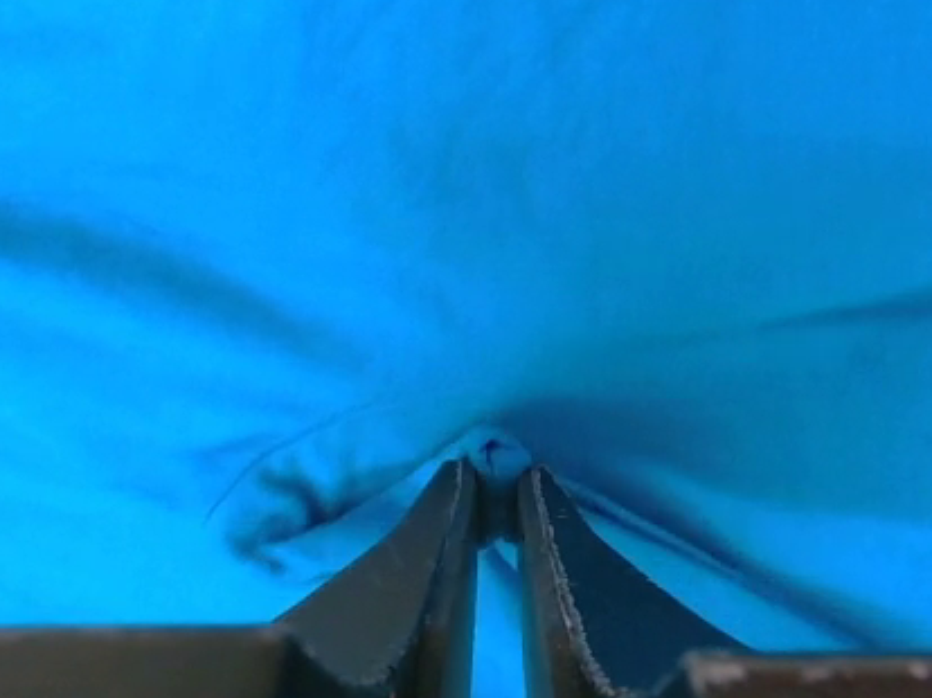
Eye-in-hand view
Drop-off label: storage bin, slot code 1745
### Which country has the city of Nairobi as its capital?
Nairobi is the capital of Kenya.

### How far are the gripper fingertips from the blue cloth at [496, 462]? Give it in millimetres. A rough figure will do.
7

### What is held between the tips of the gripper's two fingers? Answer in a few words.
A pinched fold of fabric

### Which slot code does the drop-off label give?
The drop-off label gives slot code 1745.

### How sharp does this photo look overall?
The photo looks rather soft and slightly blurry, with little fine detail.

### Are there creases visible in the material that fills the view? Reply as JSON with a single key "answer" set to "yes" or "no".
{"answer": "yes"}

